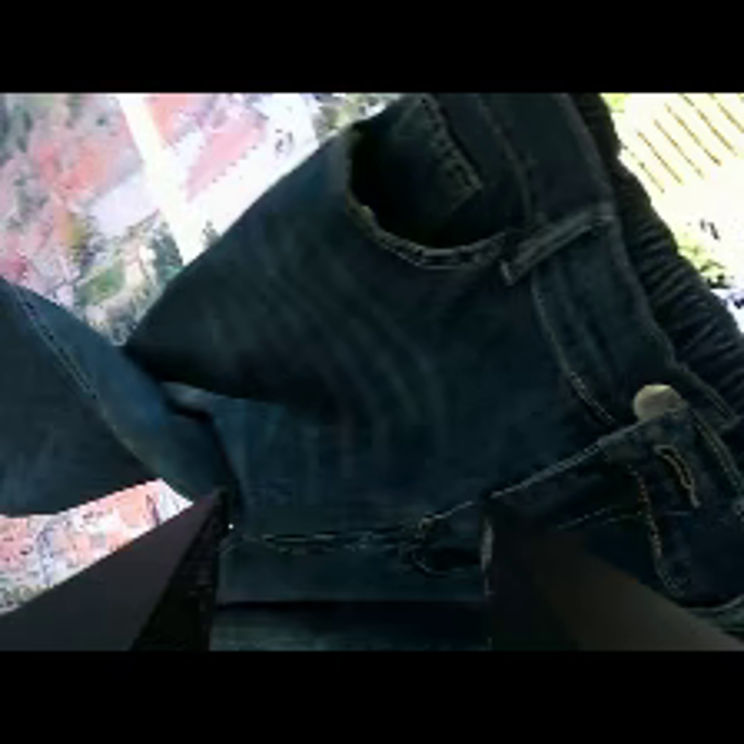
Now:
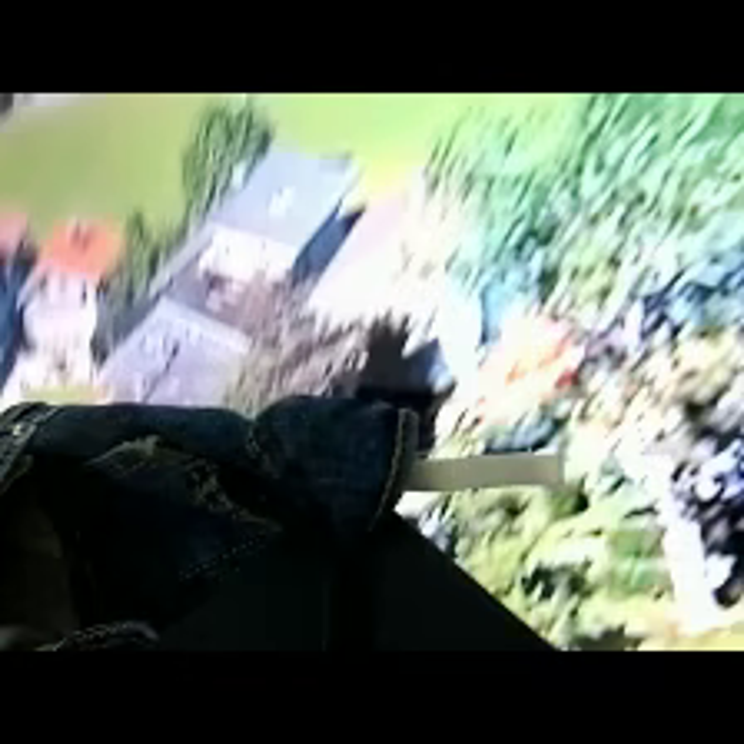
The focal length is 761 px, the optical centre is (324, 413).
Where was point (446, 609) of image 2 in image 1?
on the gripper
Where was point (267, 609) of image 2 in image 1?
on the gripper
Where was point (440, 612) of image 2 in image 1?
on the gripper
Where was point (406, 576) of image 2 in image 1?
on the gripper
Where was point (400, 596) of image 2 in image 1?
on the gripper
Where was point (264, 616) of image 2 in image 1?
on the gripper
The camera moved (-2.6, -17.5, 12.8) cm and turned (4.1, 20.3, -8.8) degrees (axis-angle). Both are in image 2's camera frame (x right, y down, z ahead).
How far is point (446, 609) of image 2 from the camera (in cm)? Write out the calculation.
In image 1: it moves with the camera, so can't triangulate
Estimated depth: about 11.1 cm
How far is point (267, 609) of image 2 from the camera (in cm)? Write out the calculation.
In image 1: it moves with the camera, so can't triangulate
Estimated depth: about 11.0 cm
